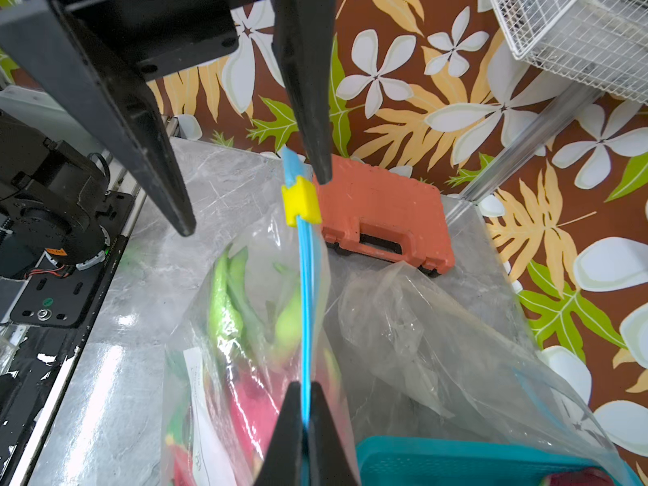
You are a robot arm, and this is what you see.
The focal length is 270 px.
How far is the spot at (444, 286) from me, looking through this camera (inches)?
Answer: 21.1 inches
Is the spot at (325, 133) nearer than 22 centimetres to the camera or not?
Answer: Yes
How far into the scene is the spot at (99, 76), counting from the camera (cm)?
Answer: 8.2 centimetres
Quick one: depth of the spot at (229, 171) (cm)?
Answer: 51.4 centimetres
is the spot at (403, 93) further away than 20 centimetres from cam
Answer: Yes
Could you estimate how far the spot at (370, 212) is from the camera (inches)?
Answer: 19.5 inches
